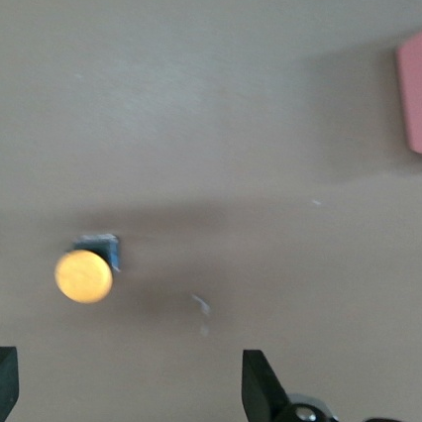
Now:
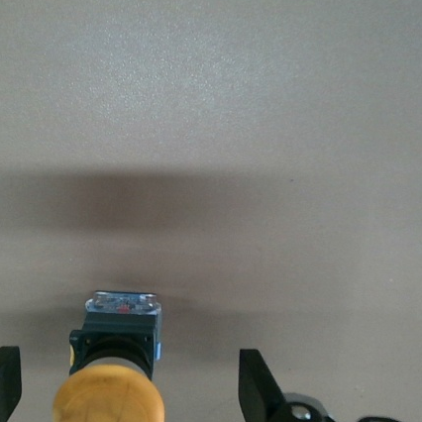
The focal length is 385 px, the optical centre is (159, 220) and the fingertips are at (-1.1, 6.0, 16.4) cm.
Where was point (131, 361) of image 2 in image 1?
[96, 254]
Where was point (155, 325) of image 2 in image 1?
[110, 244]
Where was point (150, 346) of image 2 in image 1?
[108, 253]
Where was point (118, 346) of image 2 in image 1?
[89, 250]
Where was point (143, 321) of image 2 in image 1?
[104, 242]
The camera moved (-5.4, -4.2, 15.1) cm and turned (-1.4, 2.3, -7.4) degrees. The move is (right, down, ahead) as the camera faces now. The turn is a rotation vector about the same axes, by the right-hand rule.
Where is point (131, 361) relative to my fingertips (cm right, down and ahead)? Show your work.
Same point in image 1: (96, 254)
Lens distortion: small
With the camera's turn undone = (96, 254) rotated by (1.4, -2.3, 7.4) degrees = (77, 235)
Shift in y = 235 − 361 = -126 px
Pixels from centre = 235 − 220 = 15 px
Depth = (focal length × move down − pixels from centre × move ahead) ÷ shift = (385 × (-4.2) − 15 × 15.1) ÷ (-126) = (-1617 − 226.5) ÷ (-126) = -1843.5 ÷ (-126) = 14.6 cm
Right of the camera = (x − centre x) × depth ÷ focal length = (131 − 159) × 14.6 ÷ 385 = -1.1 cm
Down from the camera = (y − centre y) × depth ÷ focal length = (361 − 220) × 14.6 ÷ 385 = 5.3 cm
Offset = (right, down, depth) − fingertips = (-1.1, 5.3, 14.6) − (-1.1, 6.0, 16.4) = (0.0, -0.7, -1.8) cm
Would closing now pinch that exact spot? yes
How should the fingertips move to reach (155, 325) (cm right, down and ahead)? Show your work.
Same point in image 1: (110, 244)
Lens distortion: small
With the camera's turn undone = (110, 244) rotated by (1.4, -2.3, 7.4) degrees = (92, 227)
Shift in y = 227 − 325 = -98 px
Pixels from centre = 227 − 220 = 7 px
Depth = (focal length × move down − pixels from centre × move ahead) ÷ shift = (385 × (-4.2) − 7 × 15.1) ÷ (-98) = (-1617 − 105.7) ÷ (-98) = -1722.7 ÷ (-98) = 17.6 cm
Right of the camera = (x − centre x) × depth ÷ focal length = (155 − 159) × 17.6 ÷ 385 = -0.2 cm
Down from the camera = (y − centre y) × depth ÷ focal length = (325 − 220) × 17.6 ÷ 385 = 4.8 cm
Offset = (right, down, depth) − fingertips = (-0.2, 4.8, 17.6) − (-1.1, 6.0, 16.4) = (0.9, -1.2, 1.2) cm
Would closing now pinch that exact spot? maybe
